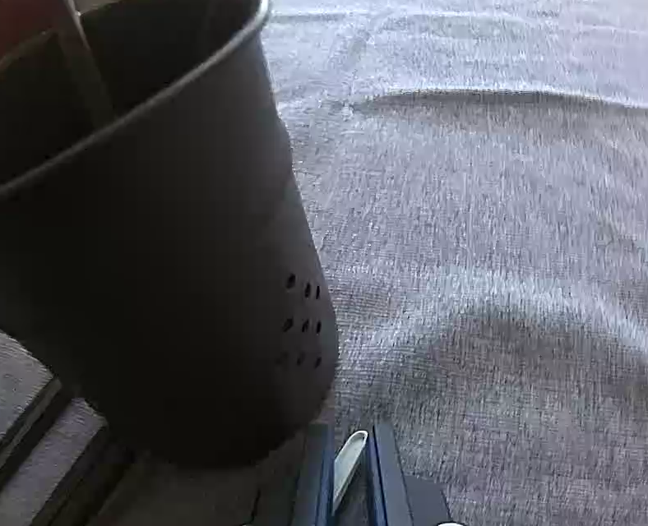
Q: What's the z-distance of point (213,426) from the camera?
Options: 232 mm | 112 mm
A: 112 mm
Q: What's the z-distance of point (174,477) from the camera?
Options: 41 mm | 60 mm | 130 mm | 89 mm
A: 130 mm
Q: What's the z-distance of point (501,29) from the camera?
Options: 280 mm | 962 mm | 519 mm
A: 280 mm
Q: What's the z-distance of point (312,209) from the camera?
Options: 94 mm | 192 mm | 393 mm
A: 192 mm
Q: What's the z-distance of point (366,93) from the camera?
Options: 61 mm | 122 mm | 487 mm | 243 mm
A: 243 mm
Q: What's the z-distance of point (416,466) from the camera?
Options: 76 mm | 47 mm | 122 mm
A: 122 mm
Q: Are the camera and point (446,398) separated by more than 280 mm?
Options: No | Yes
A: No
